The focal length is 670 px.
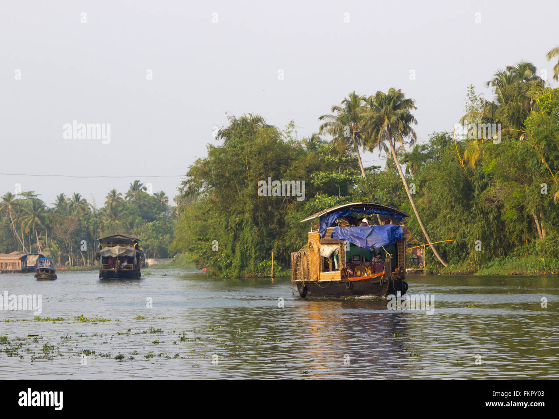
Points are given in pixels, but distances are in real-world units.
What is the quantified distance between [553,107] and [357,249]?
79.1 feet

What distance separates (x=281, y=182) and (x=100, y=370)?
51.6 m

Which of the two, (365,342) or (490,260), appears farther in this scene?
(490,260)

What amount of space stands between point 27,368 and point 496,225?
48708 millimetres

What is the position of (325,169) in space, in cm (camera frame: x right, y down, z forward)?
(469, -408, 6899)

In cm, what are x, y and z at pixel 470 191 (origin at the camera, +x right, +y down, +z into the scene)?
(1687, -161, 5917)

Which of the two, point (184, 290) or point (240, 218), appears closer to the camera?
point (184, 290)

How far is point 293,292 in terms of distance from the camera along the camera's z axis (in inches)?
1556

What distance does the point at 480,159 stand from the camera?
194ft

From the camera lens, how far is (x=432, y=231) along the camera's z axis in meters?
63.1

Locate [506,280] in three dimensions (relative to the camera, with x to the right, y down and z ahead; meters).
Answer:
(16.52, 5.15, 48.76)

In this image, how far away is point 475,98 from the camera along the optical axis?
66.7 m

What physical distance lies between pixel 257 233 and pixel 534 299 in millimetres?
34650

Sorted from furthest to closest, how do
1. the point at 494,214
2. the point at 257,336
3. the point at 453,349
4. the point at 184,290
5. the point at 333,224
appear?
the point at 494,214 > the point at 184,290 > the point at 333,224 > the point at 257,336 > the point at 453,349

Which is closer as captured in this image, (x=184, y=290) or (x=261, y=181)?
(x=184, y=290)

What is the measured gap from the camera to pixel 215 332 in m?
21.9

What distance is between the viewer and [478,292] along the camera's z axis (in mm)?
37592

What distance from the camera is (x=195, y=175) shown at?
65.7 metres

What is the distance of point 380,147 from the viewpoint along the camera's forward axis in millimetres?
67283

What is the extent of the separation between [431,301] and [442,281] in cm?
1956

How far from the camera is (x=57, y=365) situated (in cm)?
1544

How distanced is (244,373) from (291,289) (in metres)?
31.6
